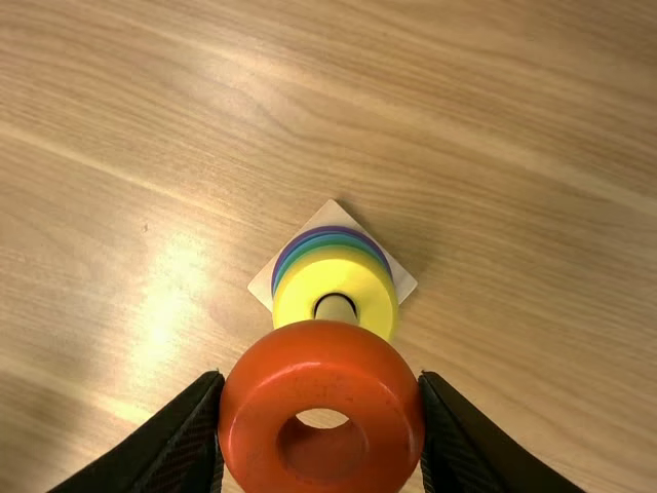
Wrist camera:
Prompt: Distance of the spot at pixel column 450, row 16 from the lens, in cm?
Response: 28.1 cm

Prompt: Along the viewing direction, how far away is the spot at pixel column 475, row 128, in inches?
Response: 11.1 in

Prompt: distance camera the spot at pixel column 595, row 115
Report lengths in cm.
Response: 28.0 cm

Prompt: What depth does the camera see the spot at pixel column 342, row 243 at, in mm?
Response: 201 mm

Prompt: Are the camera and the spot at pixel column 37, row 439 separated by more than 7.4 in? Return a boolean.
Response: true

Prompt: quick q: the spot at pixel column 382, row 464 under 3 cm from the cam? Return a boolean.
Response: false

